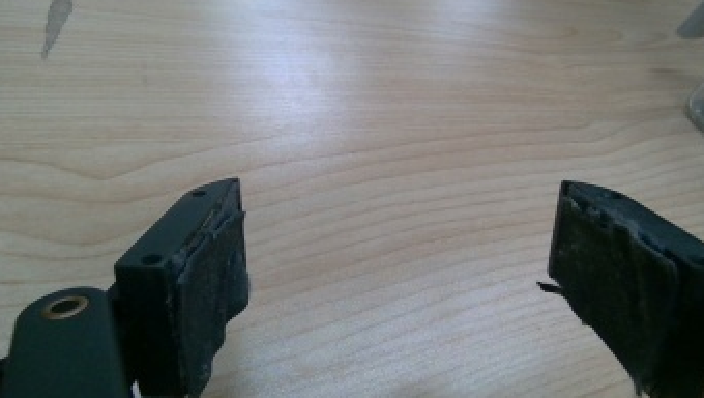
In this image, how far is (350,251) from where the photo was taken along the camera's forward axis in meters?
0.141

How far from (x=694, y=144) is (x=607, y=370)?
0.169 m

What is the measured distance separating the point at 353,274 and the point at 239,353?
0.040 metres

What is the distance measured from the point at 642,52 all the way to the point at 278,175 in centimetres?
28.7

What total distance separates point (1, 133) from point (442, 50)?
197 millimetres

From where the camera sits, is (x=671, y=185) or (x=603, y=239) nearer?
(x=603, y=239)

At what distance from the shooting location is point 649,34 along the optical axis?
334 mm

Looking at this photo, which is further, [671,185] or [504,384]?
[671,185]

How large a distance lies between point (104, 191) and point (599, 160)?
0.666 feet

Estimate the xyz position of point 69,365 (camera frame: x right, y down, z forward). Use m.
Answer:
(-0.033, 0.019, 0.052)

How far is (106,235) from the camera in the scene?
0.126 meters

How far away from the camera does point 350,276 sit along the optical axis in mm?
135

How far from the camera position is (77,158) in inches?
5.55

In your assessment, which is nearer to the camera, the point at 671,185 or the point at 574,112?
the point at 671,185

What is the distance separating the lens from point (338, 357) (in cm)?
11.8

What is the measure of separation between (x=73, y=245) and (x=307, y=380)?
0.073 meters

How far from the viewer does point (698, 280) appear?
0.063 meters

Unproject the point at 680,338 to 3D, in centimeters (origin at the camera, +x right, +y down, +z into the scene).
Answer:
(5.0, 2.1, 6.7)

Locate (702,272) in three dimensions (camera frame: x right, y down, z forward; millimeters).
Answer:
(50, 10, 63)

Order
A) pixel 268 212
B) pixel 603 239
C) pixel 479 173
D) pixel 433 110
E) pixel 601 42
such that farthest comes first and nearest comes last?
pixel 601 42 > pixel 433 110 > pixel 479 173 > pixel 268 212 > pixel 603 239

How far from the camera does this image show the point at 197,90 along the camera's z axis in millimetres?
175

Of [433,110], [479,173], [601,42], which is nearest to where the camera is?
[479,173]

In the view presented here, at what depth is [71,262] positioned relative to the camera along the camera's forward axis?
119mm
